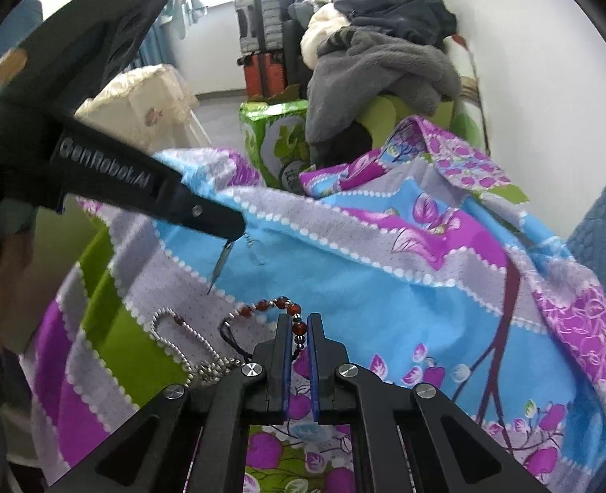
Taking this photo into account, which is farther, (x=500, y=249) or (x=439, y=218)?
(x=439, y=218)

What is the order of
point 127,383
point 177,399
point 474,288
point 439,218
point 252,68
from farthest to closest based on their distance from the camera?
point 252,68
point 439,218
point 474,288
point 127,383
point 177,399

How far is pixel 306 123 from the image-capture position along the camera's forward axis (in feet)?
1.706

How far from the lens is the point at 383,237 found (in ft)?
0.620

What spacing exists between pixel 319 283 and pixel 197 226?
3.45 inches

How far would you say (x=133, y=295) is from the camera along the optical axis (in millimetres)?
156

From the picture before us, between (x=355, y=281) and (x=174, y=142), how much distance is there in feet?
2.321

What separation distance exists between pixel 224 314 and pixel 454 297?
0.483 ft

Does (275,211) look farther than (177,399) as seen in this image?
Yes

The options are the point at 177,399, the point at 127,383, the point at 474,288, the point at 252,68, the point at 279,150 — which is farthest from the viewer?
the point at 252,68

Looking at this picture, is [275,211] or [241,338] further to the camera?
[275,211]

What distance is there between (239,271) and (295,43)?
4.185 feet

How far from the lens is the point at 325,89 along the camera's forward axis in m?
0.412

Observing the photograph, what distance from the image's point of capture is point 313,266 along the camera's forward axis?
0.572ft

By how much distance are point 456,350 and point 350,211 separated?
0.140 m

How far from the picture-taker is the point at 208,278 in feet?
0.550

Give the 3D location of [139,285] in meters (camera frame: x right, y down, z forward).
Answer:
(-0.126, 0.029, 0.162)

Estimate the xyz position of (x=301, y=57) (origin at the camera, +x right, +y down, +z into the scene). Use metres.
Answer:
(-0.001, -0.921, 0.967)

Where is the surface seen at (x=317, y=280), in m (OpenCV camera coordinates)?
(0.010, 0.023, 0.167)

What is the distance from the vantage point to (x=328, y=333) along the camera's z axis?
0.144 meters

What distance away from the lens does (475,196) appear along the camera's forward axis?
0.238 metres

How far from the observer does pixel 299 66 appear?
1.004 m

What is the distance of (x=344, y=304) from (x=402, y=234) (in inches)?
2.87
